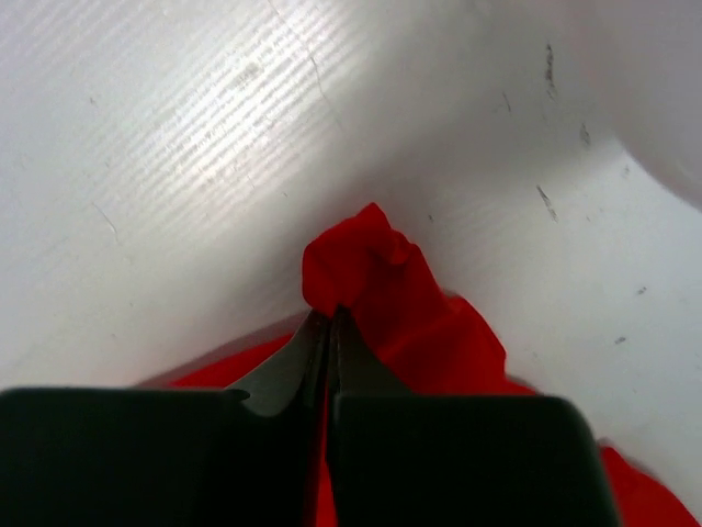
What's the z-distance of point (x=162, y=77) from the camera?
0.135 meters.
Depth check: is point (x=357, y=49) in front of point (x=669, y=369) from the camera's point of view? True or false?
True.
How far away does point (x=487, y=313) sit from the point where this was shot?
0.167 meters.
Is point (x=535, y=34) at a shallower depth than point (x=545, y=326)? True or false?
True.
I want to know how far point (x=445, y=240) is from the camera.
0.157 meters.
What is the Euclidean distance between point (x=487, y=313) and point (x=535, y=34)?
0.097 meters.
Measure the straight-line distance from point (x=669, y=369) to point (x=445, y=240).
0.115 meters.
